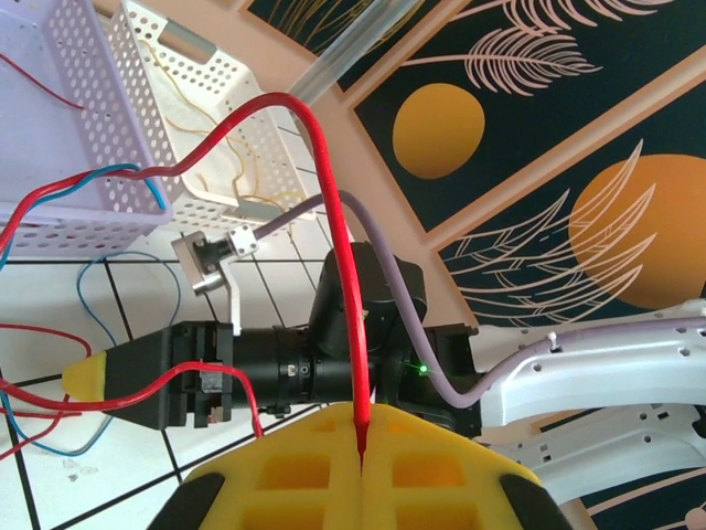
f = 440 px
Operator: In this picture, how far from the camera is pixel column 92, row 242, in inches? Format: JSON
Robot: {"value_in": 14.6}
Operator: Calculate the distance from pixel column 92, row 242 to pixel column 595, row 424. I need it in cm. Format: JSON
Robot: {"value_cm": 46.4}
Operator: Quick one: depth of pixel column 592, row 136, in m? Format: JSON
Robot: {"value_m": 0.686}
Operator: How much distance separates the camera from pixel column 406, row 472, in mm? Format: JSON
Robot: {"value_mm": 74}
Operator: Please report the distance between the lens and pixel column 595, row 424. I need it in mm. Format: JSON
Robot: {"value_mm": 379}
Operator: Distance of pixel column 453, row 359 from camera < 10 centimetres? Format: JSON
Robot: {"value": false}
